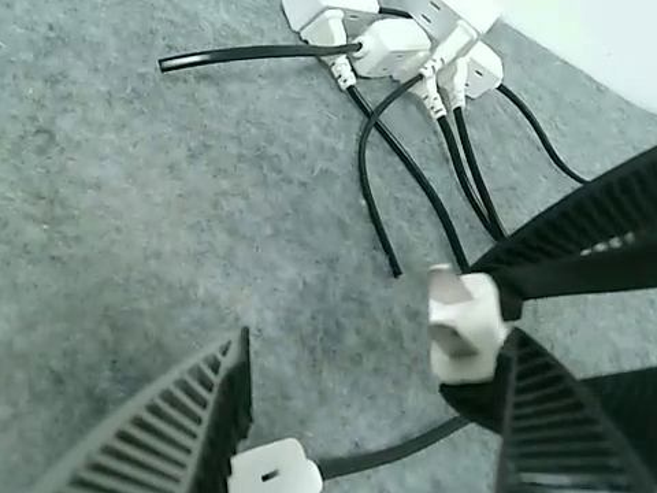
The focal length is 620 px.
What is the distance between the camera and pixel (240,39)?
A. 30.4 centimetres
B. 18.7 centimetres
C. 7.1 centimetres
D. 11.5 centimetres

A. 30.4 centimetres

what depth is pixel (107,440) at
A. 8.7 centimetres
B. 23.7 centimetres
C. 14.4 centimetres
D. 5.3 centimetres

A. 8.7 centimetres

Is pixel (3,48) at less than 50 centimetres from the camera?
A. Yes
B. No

A. Yes

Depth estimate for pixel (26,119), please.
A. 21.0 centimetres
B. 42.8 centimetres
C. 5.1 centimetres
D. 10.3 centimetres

A. 21.0 centimetres

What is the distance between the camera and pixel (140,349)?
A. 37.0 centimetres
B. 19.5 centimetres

B. 19.5 centimetres

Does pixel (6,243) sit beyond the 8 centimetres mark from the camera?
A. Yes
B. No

A. Yes

